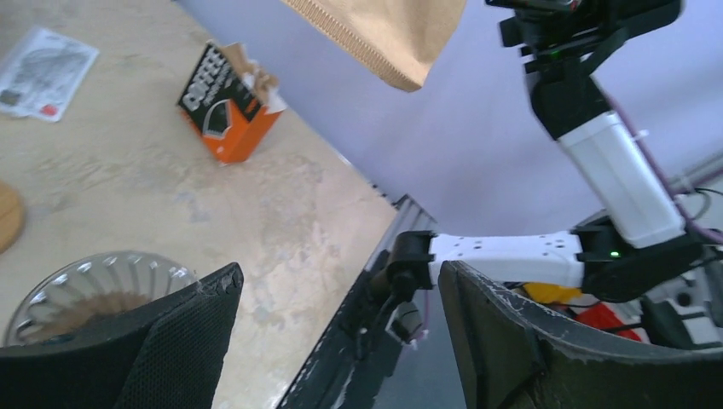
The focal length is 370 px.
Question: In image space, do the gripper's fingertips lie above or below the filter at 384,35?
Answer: below

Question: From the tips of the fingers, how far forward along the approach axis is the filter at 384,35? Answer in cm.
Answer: 10.2

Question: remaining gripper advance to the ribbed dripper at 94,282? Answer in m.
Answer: 0.046

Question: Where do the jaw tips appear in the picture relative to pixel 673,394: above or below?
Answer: above

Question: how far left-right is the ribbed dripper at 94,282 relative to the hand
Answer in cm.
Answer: left: 17.5

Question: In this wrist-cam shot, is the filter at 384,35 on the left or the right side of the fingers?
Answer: right

